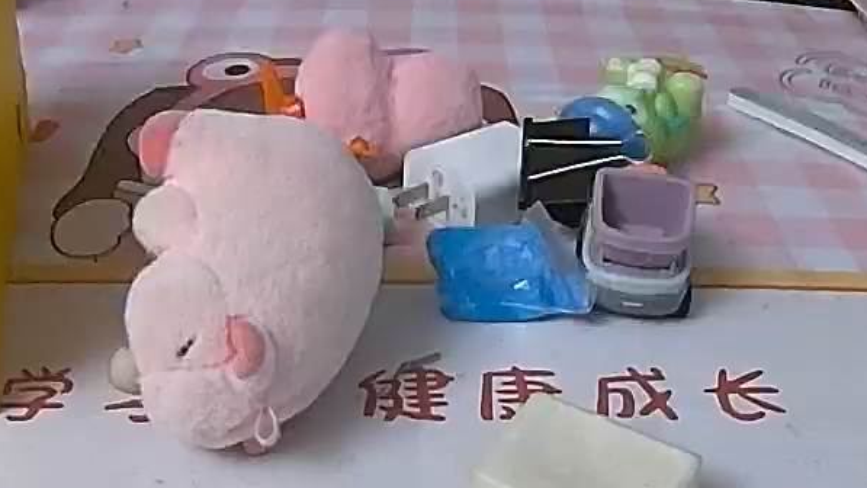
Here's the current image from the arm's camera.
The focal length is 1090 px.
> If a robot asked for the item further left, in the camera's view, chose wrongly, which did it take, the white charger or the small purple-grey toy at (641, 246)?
the small purple-grey toy
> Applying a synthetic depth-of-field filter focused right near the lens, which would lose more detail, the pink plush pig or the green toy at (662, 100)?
the green toy
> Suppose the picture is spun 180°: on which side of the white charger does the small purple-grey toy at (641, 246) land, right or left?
left
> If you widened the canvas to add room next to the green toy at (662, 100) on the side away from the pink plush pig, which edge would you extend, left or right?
right
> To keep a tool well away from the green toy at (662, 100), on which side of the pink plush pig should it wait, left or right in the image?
left
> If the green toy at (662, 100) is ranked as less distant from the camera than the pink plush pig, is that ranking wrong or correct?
wrong
